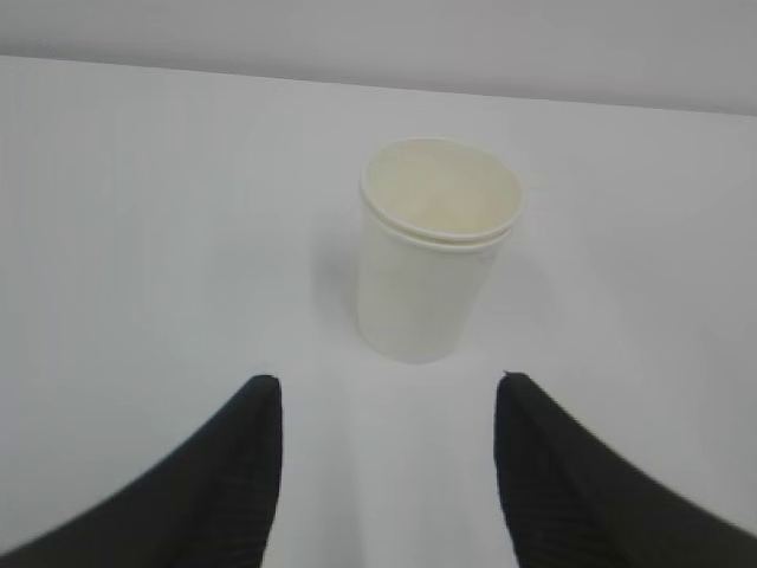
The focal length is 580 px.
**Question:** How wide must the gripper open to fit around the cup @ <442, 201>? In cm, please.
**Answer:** Just about 5.4 centimeters.

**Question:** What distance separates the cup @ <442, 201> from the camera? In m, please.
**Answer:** About 0.273 meters.

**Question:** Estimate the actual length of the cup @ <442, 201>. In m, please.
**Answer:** That's around 0.102 meters.

